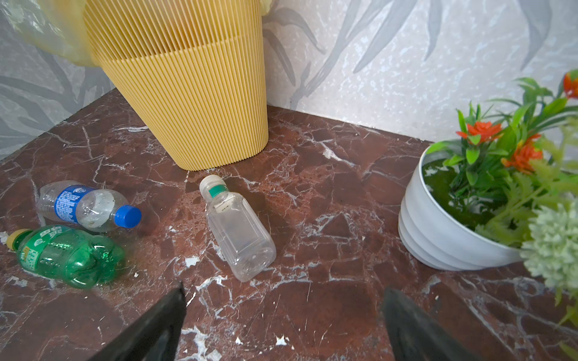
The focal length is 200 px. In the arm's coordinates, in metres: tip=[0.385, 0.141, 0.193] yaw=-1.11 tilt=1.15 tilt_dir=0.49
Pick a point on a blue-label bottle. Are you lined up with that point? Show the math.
Blue-label bottle: at (84, 206)
Where the gripper would land if lowered straight down: (290, 335)
Gap right in the image: about -0.290 m
Gap up in the image: about 0.143 m
Image right, in the arm's axes = (cos(yaw), sin(yaw)) = (cos(-1.11), sin(-1.11)) = (0.445, -0.896)
Image up, in the arm's axes = (-sin(yaw), cos(yaw)) = (0.896, 0.445)
Move = gap right * image right + gap up * image up = -0.290 * (0.445, -0.896) + 0.143 * (0.896, 0.445) = (-0.001, 0.323) m
Target = tip + move = (0.385, 0.141) + (-0.001, 0.323) = (0.384, 0.464) m
Distance to move = sqrt((-0.001)^2 + 0.323^2) = 0.323 m
Lined up (within 0.02 m)? 0.323 >= 0.02, so no
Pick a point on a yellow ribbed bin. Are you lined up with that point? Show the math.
Yellow ribbed bin: at (187, 78)
Where the gripper would land if lowered straight down: (290, 335)
Gap right in the image: about -0.114 m
Gap up in the image: about 0.235 m
Image right, in the arm's axes = (cos(yaw), sin(yaw)) = (cos(-1.11), sin(-1.11)) = (0.445, -0.896)
Image up, in the arm's axes = (-sin(yaw), cos(yaw)) = (0.896, 0.445)
Move = gap right * image right + gap up * image up = -0.114 * (0.445, -0.896) + 0.235 * (0.896, 0.445) = (0.160, 0.207) m
Target = tip + move = (0.385, 0.141) + (0.160, 0.207) = (0.545, 0.348) m
Distance to move = sqrt(0.160^2 + 0.207^2) = 0.262 m
Lined up (within 0.02 m)? 0.262 >= 0.02, so no
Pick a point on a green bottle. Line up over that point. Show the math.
Green bottle: at (68, 253)
Where the gripper would land if lowered straight down: (290, 335)
Gap right in the image: about -0.269 m
Gap up in the image: about 0.077 m
Image right, in the arm's axes = (cos(yaw), sin(yaw)) = (cos(-1.11), sin(-1.11)) = (0.445, -0.896)
Image up, in the arm's axes = (-sin(yaw), cos(yaw)) = (0.896, 0.445)
Move = gap right * image right + gap up * image up = -0.269 * (0.445, -0.896) + 0.077 * (0.896, 0.445) = (-0.051, 0.275) m
Target = tip + move = (0.385, 0.141) + (-0.051, 0.275) = (0.334, 0.416) m
Distance to move = sqrt((-0.051)^2 + 0.275^2) = 0.280 m
Lined up to begin with (within 0.02 m)? 0.280 >= 0.02, so no
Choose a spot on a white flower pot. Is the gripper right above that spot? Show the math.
White flower pot: at (438, 225)
Where the gripper would land if lowered straight down: (290, 335)
Gap right in the image: about 0.151 m
Gap up in the image: about 0.072 m
Image right, in the arm's axes = (cos(yaw), sin(yaw)) = (cos(-1.11), sin(-1.11)) = (0.445, -0.896)
Image up, in the arm's axes = (-sin(yaw), cos(yaw)) = (0.896, 0.445)
Move = gap right * image right + gap up * image up = 0.151 * (0.445, -0.896) + 0.072 * (0.896, 0.445) = (0.132, -0.103) m
Target = tip + move = (0.385, 0.141) + (0.132, -0.103) = (0.517, 0.038) m
Distance to move = sqrt(0.132^2 + (-0.103)^2) = 0.167 m
Lined up (within 0.02 m)? 0.167 >= 0.02, so no
